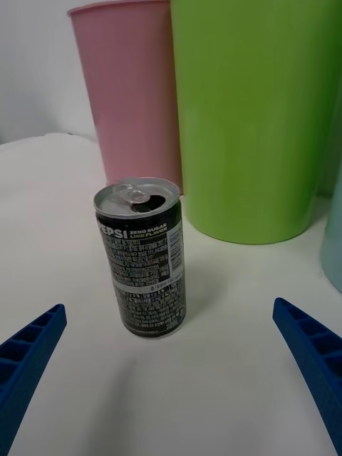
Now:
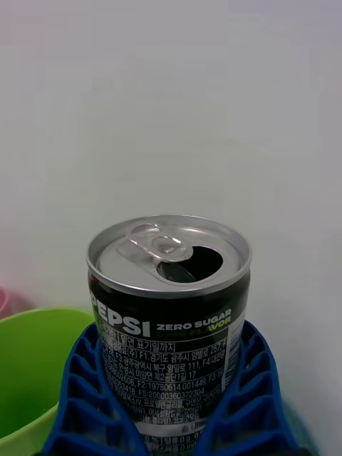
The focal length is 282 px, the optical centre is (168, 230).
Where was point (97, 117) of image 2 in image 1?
out of view
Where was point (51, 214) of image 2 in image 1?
out of view
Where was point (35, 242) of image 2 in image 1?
out of view
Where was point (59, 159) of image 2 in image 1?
out of view
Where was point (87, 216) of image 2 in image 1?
out of view
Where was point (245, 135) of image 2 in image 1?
out of view
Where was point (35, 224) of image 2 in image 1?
out of view
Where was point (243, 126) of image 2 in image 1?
out of view
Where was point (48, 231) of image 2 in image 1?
out of view
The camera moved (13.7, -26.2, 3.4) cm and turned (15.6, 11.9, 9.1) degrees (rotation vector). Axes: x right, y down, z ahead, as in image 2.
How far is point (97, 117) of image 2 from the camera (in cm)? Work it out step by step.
Same point in image 1: out of view, so can't triangulate
Estimated depth ≈ 24.3 cm
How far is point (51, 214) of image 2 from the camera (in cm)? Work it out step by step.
Same point in image 1: out of view, so can't triangulate
Estimated depth ≈ 31.7 cm
